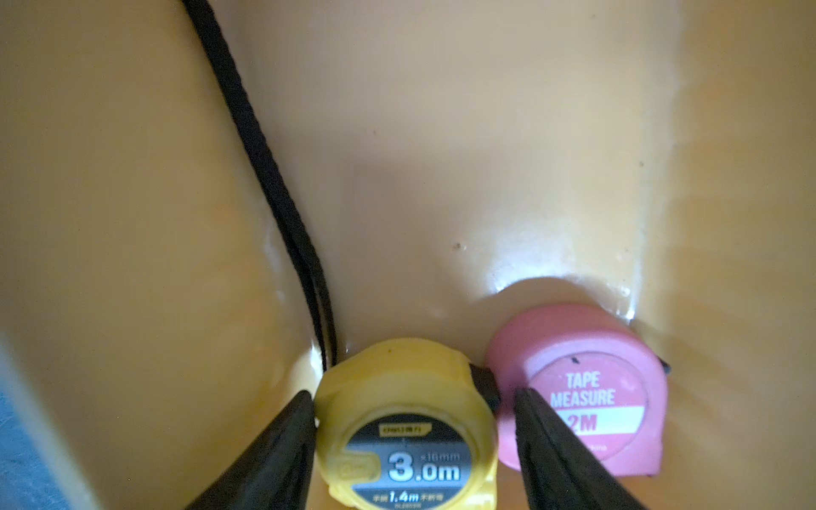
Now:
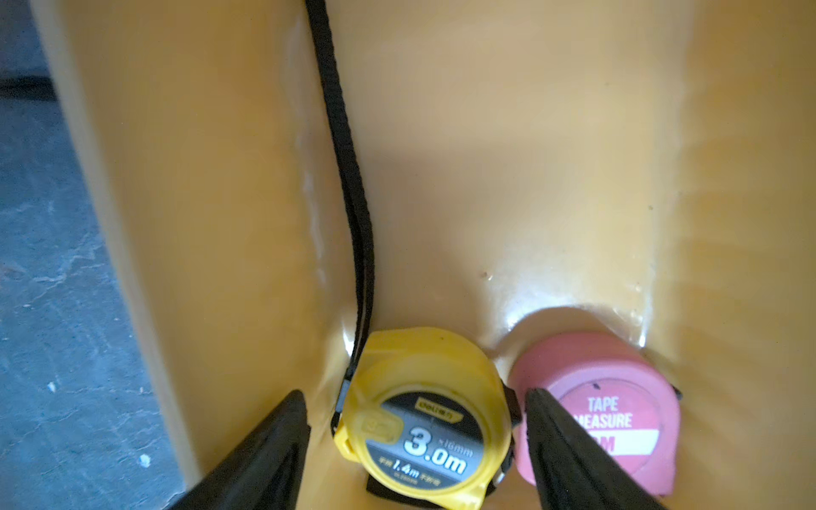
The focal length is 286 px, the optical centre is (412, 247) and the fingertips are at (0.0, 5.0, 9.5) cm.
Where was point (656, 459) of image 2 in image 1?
[642, 437]
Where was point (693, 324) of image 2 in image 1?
[685, 292]
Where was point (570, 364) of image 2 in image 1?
[550, 337]
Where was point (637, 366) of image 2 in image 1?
[621, 339]
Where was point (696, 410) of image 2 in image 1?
[686, 385]
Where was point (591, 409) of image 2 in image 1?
[570, 385]
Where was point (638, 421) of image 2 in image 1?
[622, 398]
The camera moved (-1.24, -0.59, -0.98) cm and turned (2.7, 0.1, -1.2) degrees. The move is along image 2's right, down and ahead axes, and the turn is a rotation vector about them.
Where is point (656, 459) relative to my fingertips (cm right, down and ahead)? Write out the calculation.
In image 1: (642, 437)
Lens distortion: small, but non-square pixels can throw off triangulation
Estimated depth ≈ 10.4 cm
Right of the camera ≈ 8.9 cm
Down from the camera ≈ 7.3 cm
Offset = (right, down, depth) − fingertips = (8.9, 7.3, 10.4) − (0.0, 5.0, 9.5) = (8.9, 2.3, 0.9) cm
If I closed now, would that point be between the fingertips? no
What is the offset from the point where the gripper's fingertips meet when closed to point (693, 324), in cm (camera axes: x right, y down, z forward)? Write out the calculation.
In image 1: (685, 292)
Lens distortion: small, but non-square pixels can throw off triangulation
Estimated depth ≈ 10.6 cm
Right of the camera ≈ 10.5 cm
Down from the camera ≈ 2.7 cm
Offset = (right, down, depth) − fingertips = (10.5, 2.7, 10.6) − (0.0, 5.0, 9.5) = (10.5, -2.3, 1.1) cm
If I closed now, would that point be between the fingertips? no
